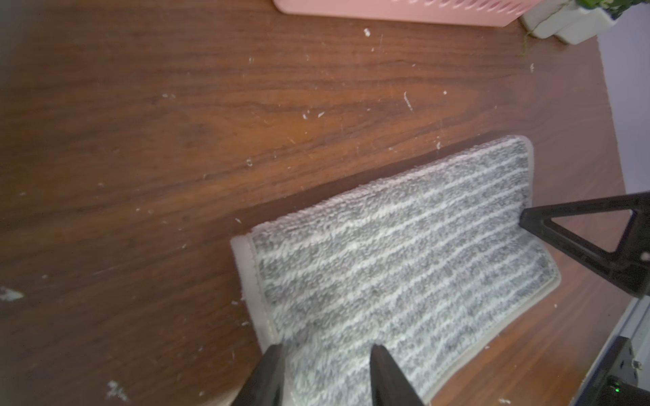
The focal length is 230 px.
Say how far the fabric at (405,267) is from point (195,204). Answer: Approximately 12.2 centimetres.
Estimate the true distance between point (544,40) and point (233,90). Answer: Approximately 37.1 centimetres.
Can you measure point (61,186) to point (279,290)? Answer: Approximately 9.5 centimetres.
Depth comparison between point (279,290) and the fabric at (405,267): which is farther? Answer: The fabric at (405,267).
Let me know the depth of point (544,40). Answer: Approximately 27.1 centimetres.
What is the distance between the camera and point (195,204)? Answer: Approximately 10.6 centimetres.
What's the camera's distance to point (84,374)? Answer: Approximately 8.8 centimetres.
